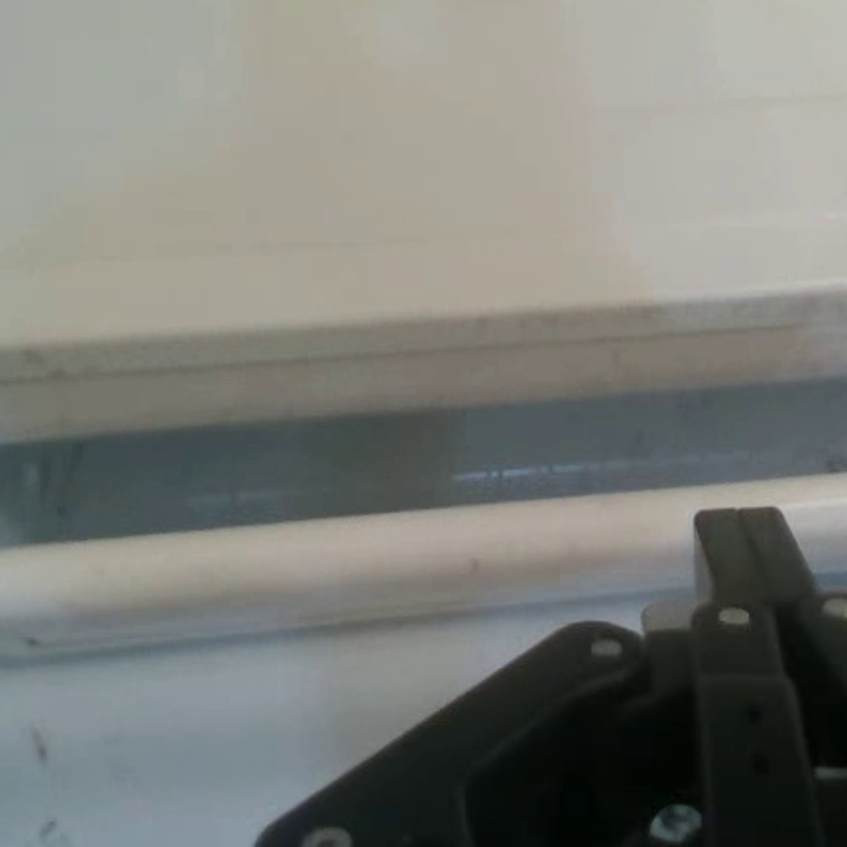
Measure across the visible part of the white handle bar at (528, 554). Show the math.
Actual size ~ 2.4 cm
Edge pixels: (524, 504), (533, 603)
Apparent size = sqrt((533 - 524)**2 + (603 - 504)**2) = 99 px
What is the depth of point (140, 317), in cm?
26.3
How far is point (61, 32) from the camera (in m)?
0.293
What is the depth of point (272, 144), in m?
0.283
